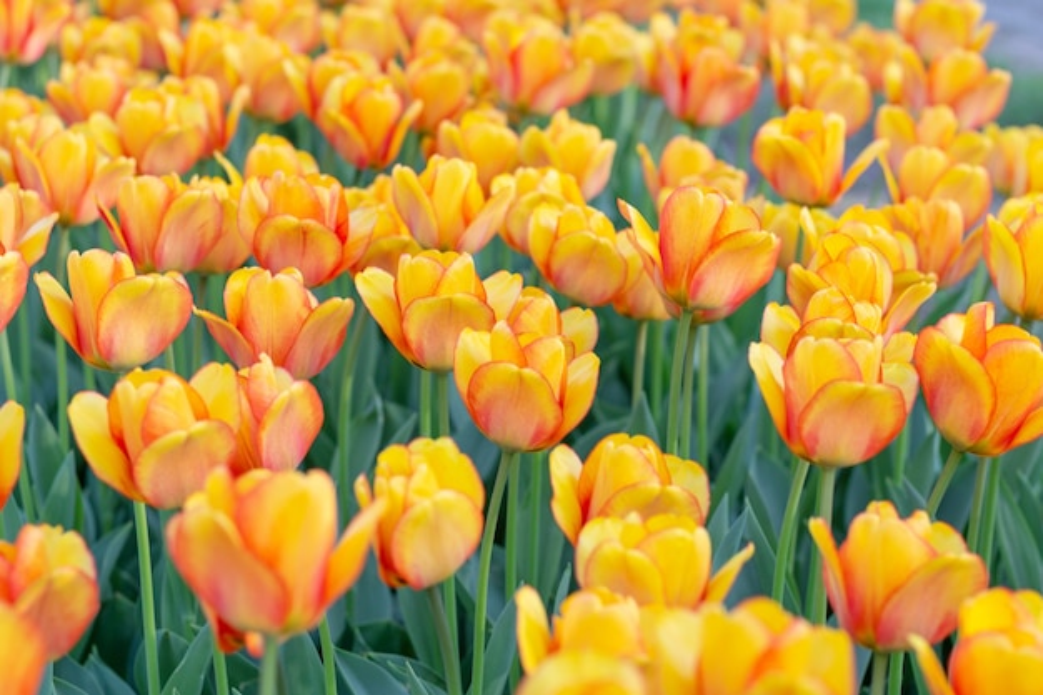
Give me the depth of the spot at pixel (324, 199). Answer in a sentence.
That's 1191mm.
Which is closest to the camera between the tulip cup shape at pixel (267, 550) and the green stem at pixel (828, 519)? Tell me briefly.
Looks like the tulip cup shape.
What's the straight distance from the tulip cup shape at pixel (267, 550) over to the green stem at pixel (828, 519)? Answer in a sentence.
That's roughly 325mm.
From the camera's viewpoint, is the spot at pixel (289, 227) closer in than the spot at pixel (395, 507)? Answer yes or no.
No
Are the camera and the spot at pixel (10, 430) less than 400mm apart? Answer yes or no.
No
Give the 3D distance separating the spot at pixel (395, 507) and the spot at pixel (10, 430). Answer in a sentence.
My estimate is 160mm.
